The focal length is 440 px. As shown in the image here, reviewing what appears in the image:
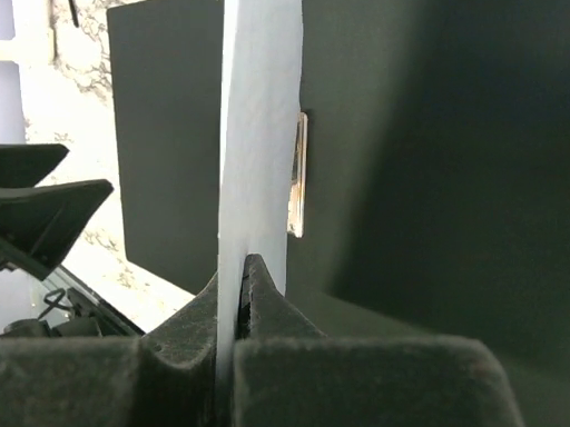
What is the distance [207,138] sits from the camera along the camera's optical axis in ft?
1.36

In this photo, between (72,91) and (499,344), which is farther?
(72,91)

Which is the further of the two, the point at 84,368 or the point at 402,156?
the point at 402,156

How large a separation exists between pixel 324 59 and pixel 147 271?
35.4 cm

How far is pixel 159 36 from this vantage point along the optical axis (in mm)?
430

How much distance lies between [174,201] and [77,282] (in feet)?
1.12

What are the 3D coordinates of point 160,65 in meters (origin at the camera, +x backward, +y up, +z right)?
(-0.438, 0.153, -0.127)

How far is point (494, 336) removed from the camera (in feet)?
0.91

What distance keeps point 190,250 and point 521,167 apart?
32.9cm

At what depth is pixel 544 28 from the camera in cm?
22.7

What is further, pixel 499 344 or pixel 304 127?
pixel 304 127

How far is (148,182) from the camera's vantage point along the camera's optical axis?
49.6cm

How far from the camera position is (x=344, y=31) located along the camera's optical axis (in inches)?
11.78

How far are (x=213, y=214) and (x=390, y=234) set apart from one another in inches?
7.49

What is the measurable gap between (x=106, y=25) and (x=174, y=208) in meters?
0.23

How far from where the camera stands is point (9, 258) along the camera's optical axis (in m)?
0.29

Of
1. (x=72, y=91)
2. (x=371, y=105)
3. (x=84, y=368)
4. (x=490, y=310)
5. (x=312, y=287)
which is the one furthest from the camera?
(x=72, y=91)

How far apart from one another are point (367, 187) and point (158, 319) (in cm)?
35.6

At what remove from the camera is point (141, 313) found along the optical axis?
57.1 cm

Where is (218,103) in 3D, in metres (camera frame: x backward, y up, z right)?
(-0.395, 0.100, -0.061)

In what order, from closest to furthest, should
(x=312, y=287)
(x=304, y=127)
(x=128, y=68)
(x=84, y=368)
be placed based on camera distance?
(x=84, y=368) < (x=304, y=127) < (x=312, y=287) < (x=128, y=68)

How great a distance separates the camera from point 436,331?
30.3 cm

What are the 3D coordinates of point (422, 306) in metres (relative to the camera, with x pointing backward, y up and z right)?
(-0.305, -0.064, 0.094)
